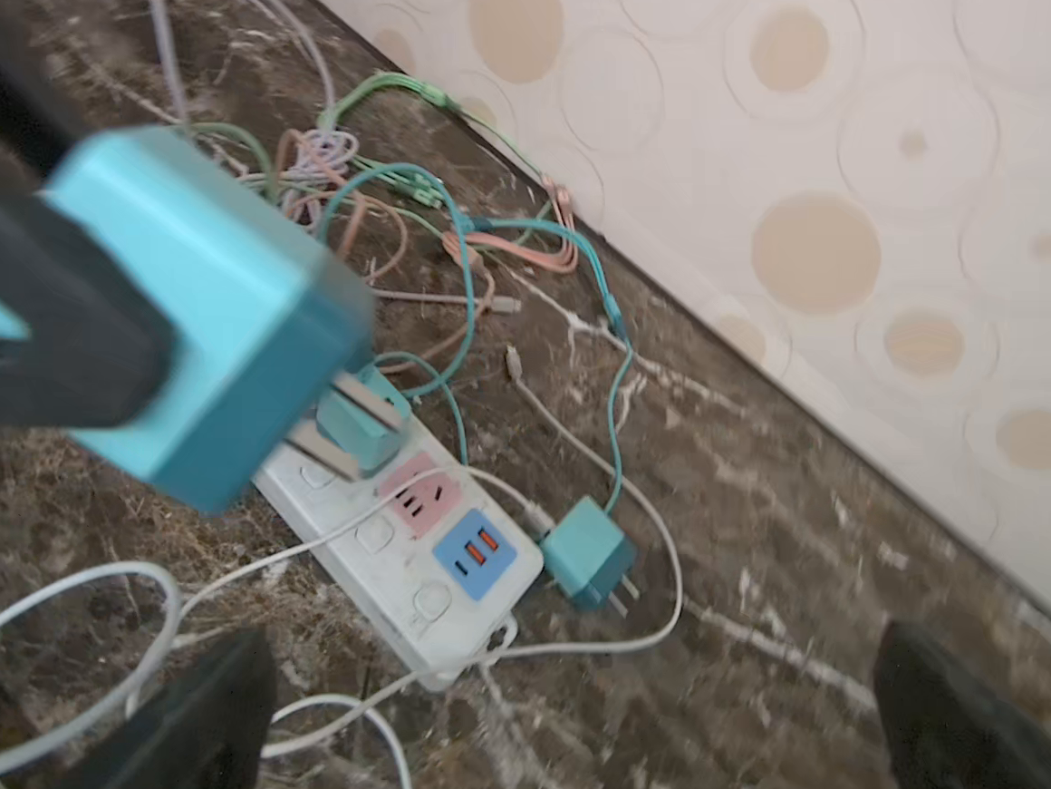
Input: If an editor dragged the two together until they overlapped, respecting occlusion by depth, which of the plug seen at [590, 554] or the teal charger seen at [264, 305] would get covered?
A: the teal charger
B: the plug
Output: B: the plug
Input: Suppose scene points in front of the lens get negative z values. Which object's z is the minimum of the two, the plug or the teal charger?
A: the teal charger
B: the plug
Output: B: the plug
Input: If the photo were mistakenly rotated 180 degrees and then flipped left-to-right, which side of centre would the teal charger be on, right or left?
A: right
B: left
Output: B: left
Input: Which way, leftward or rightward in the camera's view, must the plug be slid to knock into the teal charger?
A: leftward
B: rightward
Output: A: leftward
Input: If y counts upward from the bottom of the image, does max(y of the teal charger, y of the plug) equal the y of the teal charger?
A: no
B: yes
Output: B: yes
